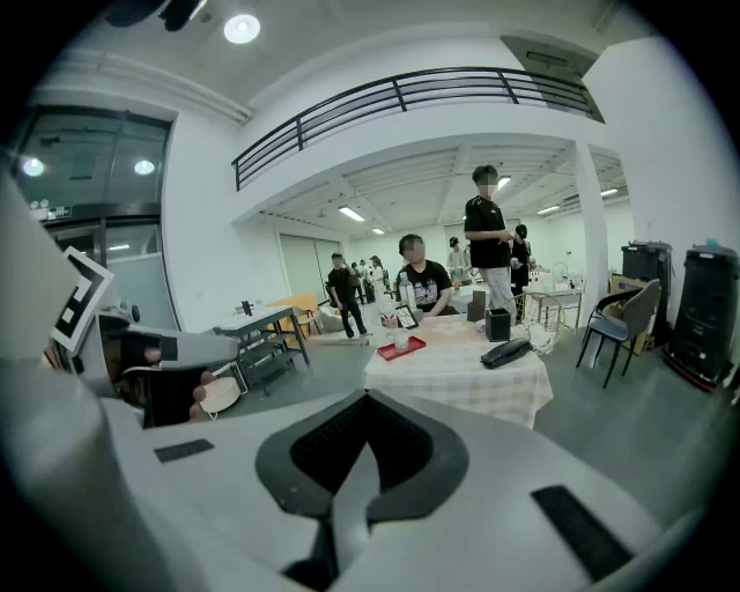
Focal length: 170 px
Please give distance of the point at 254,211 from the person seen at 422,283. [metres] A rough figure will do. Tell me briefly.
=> ~2.8 meters
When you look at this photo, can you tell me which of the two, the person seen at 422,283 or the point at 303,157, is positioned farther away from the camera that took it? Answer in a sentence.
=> I'd go with the point at 303,157.
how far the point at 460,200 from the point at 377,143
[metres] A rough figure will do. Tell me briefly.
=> About 3.6 meters, straight-line.
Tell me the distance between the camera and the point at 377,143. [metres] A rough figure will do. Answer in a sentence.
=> It's 1.6 meters away.
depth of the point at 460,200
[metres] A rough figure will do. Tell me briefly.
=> Estimated at 4.1 meters.
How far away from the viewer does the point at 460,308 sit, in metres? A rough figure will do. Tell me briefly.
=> Roughly 2.3 meters.
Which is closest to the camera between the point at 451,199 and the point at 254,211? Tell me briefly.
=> Looks like the point at 254,211.
